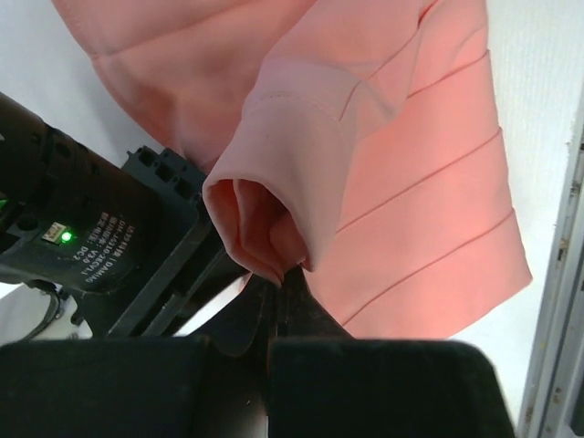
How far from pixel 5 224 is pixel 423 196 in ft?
0.715

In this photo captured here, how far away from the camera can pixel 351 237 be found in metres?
0.242

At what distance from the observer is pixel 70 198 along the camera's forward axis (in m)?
0.129

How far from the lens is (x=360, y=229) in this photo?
24.1 centimetres

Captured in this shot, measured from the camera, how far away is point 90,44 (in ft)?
0.655

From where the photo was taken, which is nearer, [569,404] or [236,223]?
[236,223]

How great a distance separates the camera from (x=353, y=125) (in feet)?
0.563

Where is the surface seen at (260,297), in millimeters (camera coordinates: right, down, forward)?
(-9, 20, 98)

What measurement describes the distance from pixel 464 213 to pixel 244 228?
17.7 centimetres

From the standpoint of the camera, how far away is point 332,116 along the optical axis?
0.505 ft

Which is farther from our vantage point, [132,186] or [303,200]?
[132,186]

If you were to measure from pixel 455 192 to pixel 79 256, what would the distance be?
217 millimetres

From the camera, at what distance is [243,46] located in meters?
0.201

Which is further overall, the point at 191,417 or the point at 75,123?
the point at 75,123

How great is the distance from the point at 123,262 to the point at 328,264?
13.5 cm

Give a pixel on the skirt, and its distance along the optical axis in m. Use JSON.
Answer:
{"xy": [429, 182], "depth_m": 0.233}

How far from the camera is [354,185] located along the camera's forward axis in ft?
0.752

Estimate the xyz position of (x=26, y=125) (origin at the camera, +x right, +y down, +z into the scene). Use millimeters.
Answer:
(-91, -33, 119)
